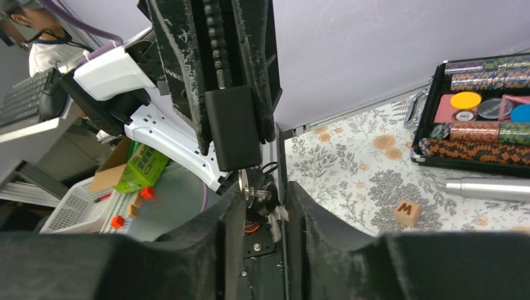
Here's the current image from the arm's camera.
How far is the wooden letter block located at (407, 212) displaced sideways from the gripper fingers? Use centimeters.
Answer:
right by 22.5
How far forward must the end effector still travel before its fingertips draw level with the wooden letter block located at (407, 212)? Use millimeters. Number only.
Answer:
121
